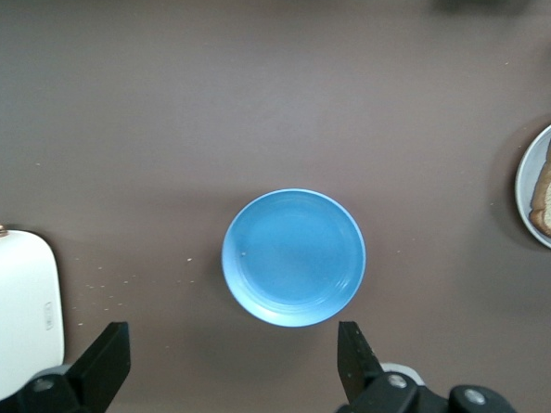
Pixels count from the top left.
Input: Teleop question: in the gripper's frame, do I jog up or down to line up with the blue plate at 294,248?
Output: down
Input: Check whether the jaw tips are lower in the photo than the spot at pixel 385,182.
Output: yes
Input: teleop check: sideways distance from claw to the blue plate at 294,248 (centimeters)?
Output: 6.3 centimeters right
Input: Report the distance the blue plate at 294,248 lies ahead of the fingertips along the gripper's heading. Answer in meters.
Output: 0.348 meters
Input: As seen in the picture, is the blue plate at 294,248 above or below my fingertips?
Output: above
